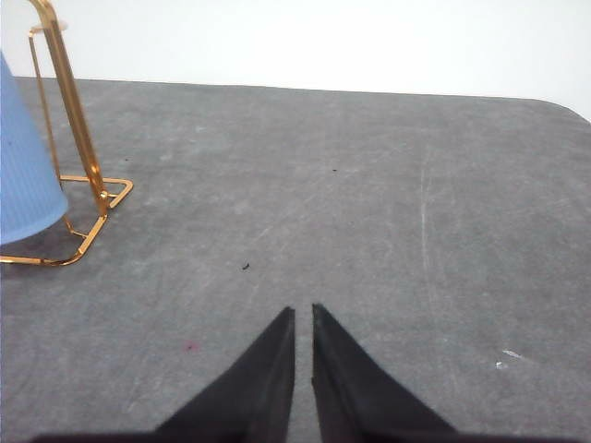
In terms of distance from the camera, by what margin does the spot at pixel column 447, row 258 exceed the cup at pixel column 21, row 184? Answer in a sentence. -> The depth of the spot at pixel column 447, row 258 minus the depth of the cup at pixel column 21, row 184 comes out to 69 mm.
Quick check: how far is the spot at pixel column 447, row 258 from the cup at pixel column 21, row 184? Answer in a sentence. -> The segment joining the spot at pixel column 447, row 258 and the cup at pixel column 21, row 184 has a length of 296 mm.
The spot at pixel column 285, row 260 closer than 710 mm to the lens? (Y/N) -> Y.
Work out how far the spot at pixel column 220, row 427 is from the camera's viewpoint. Answer in a sentence. -> The spot at pixel column 220, row 427 appears at a camera distance of 68 mm.
depth of the spot at pixel column 508, row 108
Answer in a sentence. -> In camera coordinates, the spot at pixel column 508, row 108 has a depth of 628 mm.
I want to know how far the spot at pixel column 132, row 149 is from the camera. Answer in a sentence. -> The depth of the spot at pixel column 132, row 149 is 465 mm.
Does the spot at pixel column 114, row 233 fall at a range of less than 200 mm from the camera? (Y/N) -> N.
